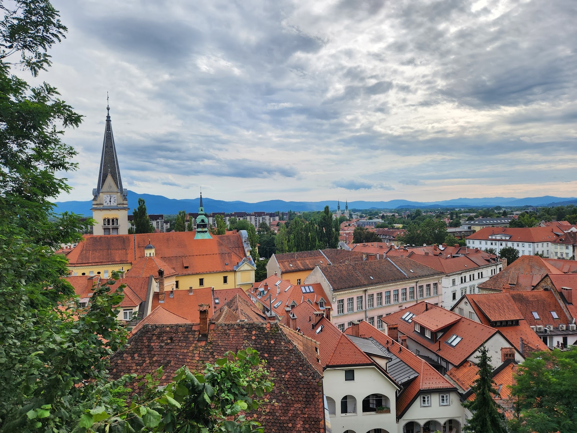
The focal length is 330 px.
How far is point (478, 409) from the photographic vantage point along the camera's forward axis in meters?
17.2

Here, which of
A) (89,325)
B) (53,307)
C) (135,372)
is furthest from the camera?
(135,372)

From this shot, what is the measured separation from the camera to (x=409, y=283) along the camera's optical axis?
43.1 meters

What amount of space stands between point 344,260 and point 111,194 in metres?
41.2

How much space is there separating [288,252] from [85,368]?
7314 centimetres

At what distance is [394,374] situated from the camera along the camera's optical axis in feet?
76.3

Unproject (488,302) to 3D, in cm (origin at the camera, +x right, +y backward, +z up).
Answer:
(1888, -3161, -816)

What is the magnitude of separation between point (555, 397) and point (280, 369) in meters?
14.2

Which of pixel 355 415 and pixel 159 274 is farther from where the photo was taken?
pixel 159 274

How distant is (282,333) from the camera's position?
14312mm

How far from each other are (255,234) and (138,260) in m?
35.3

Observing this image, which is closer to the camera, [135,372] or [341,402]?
[135,372]

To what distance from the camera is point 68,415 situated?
387 centimetres

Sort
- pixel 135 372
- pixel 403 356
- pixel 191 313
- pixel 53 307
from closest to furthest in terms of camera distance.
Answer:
1. pixel 53 307
2. pixel 135 372
3. pixel 403 356
4. pixel 191 313

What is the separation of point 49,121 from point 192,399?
1401cm

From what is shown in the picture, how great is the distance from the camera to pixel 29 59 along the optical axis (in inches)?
527

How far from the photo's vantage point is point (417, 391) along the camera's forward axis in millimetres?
21594

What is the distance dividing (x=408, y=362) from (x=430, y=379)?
7.40ft

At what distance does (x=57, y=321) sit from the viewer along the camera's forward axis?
6.33 meters

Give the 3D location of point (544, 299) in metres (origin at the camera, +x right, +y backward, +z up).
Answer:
(27.06, -35.41, -8.76)

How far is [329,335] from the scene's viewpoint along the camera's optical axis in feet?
76.0

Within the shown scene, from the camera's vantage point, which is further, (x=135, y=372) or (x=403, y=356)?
(x=403, y=356)

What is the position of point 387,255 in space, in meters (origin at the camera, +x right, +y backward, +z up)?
(18.98, -63.97, -7.38)
